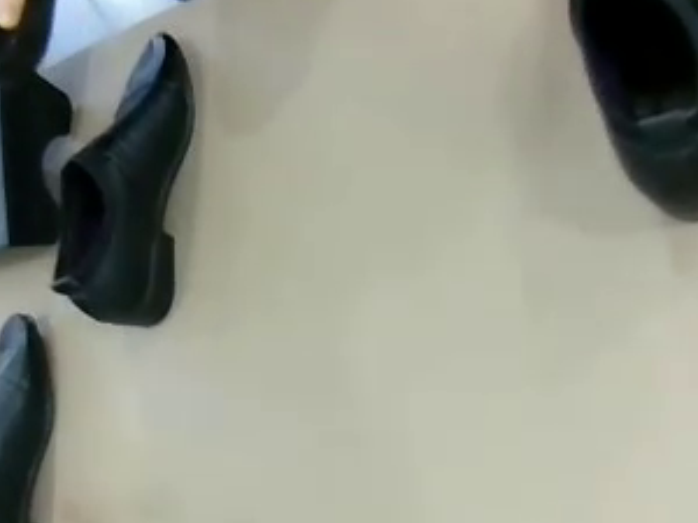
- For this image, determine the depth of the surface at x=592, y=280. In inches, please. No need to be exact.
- 20 inches
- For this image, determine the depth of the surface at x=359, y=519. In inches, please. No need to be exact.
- 21 inches
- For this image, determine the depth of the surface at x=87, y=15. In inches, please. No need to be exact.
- 96 inches
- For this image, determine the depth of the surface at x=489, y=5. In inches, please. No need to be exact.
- 23 inches
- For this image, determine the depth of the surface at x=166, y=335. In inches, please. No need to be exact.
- 27 inches
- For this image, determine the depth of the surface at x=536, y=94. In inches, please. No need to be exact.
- 22 inches
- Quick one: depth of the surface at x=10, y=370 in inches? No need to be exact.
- 28 inches
